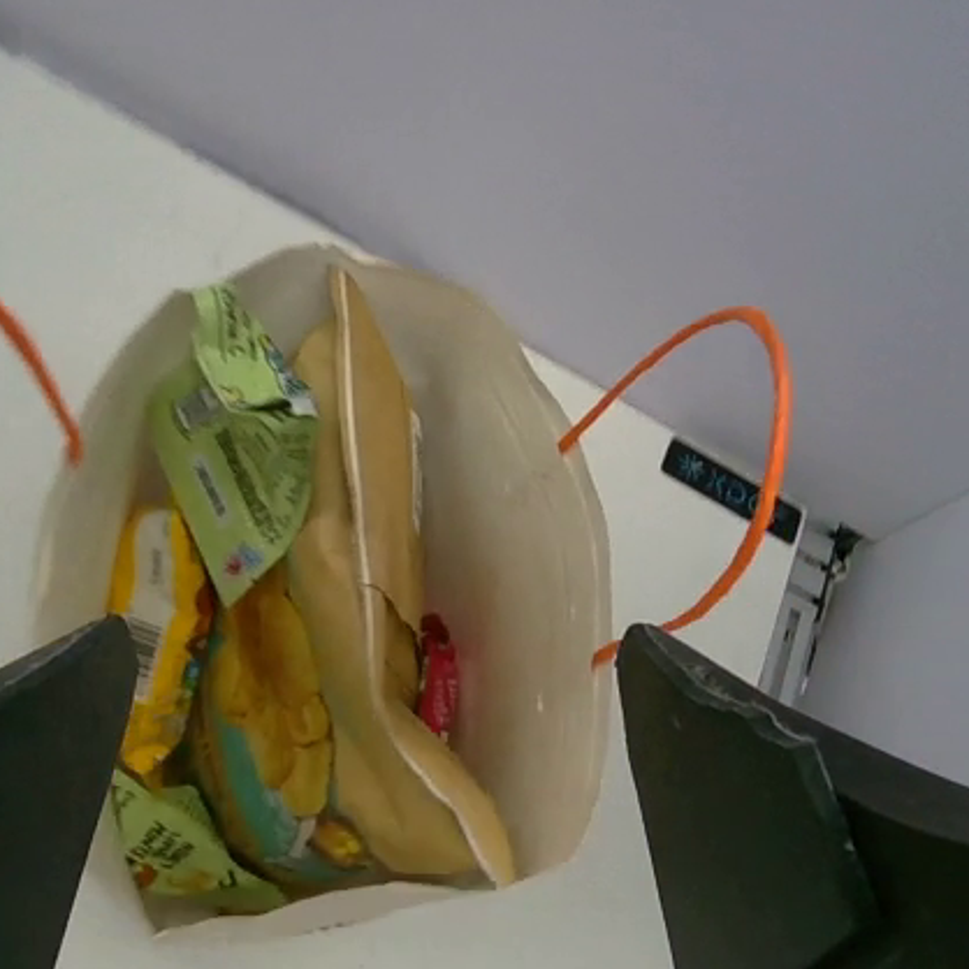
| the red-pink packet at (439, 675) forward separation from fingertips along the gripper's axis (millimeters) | 118 |
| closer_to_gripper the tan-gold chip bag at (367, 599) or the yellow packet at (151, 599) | tan-gold chip bag |
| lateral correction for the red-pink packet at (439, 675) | right |
